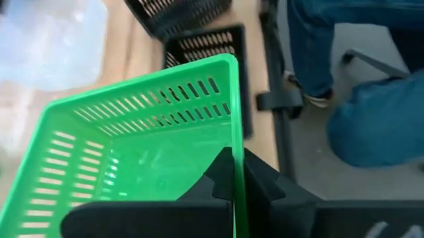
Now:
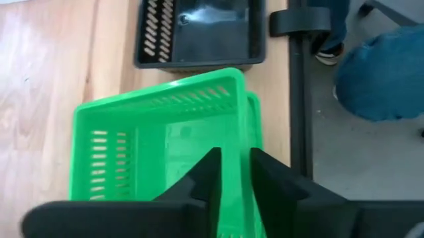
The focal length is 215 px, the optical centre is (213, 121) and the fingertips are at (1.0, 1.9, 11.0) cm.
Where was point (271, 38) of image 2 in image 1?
[259, 112]
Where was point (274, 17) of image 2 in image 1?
[260, 97]
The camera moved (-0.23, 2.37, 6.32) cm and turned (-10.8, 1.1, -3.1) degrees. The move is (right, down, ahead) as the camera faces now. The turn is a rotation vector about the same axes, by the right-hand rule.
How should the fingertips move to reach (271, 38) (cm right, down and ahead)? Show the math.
In image 1: (259, 112)
Lens distortion: small
With the camera's turn undone = (259, 112) rotated by (10.8, -1.1, 3.1) degrees = (257, 73)
Disparity in y = 73 − 38 = 35 px
Pixels from centre = 73 − 121 = -48 px
Depth = (focal length × move down − pixels from centre × move ahead) / disparity = (215 × 2.37 − (-48) × 6.32) / 35 = (509.55 − (-303.36)) / 35 = 812.91 / 35 = 23.2 cm
Right of the camera = (x − centre x) × depth / focal length = (271 − 213) × 23.2 / 215 = 6.3 cm
Down from the camera = (y − centre y) × depth / focal length = (38 − 121) × 23.2 / 215 = -9.0 cm
From the fingertips = (right, down, depth) − fingertips = (6.3, -9.0, 23.2) − (1.0, 1.9, 11.0) = (5.3, -10.9, 12.2) cm
Would closing now pinch that exact spot? no
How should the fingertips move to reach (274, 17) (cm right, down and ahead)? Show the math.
In image 1: (260, 97)
Lens distortion: small
With the camera's turn undone = (260, 97) rotated by (10.8, -1.1, 3.1) degrees = (260, 57)
Disparity in y = 57 − 17 = 40 px
Pixels from centre = 57 − 121 = -64 px
Depth = (focal length × move down − pixels from centre × move ahead) / disparity = (215 × 2.37 − (-64) × 6.32) / 40 = (509.55 − (-404.48)) / 40 = 914.03 / 40 = 22.9 cm
Right of the camera = (x − centre x) × depth / focal length = (274 − 213) × 22.9 / 215 = 6.5 cm
Down from the camera = (y − centre y) × depth / focal length = (17 − 121) × 22.9 / 215 = -11.1 cm
From the fingertips = (right, down, depth) − fingertips = (6.5, -11.1, 22.9) − (1.0, 1.9, 11.0) = (5.5, -13.0, 11.9) cm
Would closing now pinch that exact spot? no
